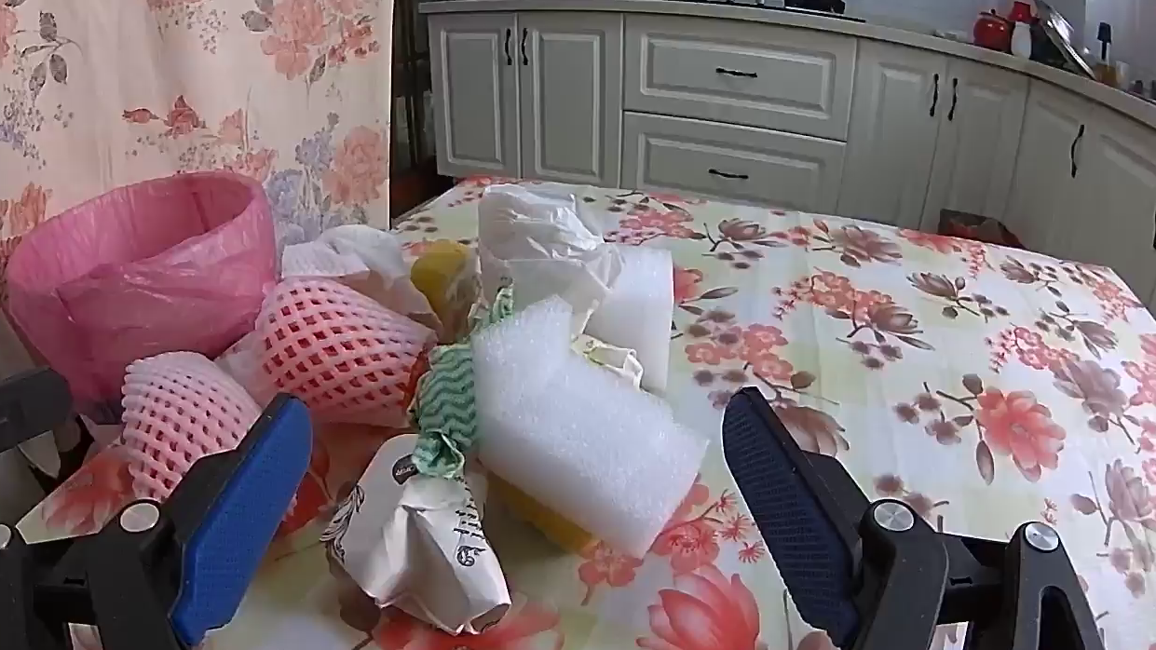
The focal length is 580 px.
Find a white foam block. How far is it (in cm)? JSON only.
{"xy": [585, 441], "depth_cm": 20.2}
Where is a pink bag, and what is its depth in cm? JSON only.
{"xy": [155, 265], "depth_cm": 31.2}
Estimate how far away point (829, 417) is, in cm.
28.4
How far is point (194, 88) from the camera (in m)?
0.544
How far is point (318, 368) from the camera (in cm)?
25.4
